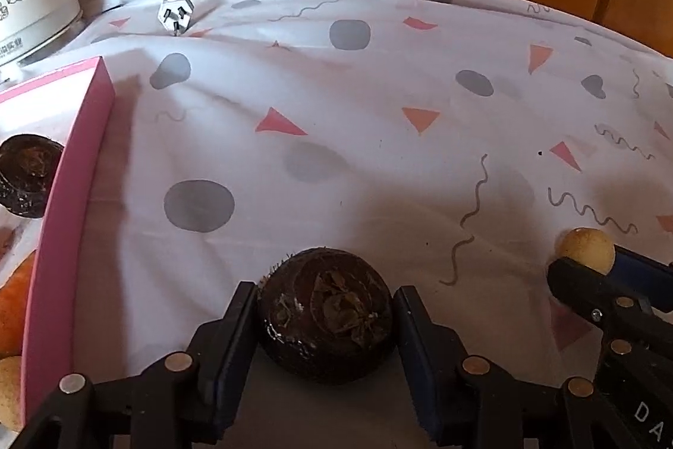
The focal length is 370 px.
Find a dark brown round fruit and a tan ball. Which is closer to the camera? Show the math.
Dark brown round fruit: at (326, 318), depth ≈ 10.1 cm
Tan ball: at (590, 248), depth ≈ 12.5 cm
Depths: 10.1 < 12.5
Closer to the camera: dark brown round fruit
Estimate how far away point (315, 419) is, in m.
0.096
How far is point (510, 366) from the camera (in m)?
0.109
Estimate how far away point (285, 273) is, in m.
0.111
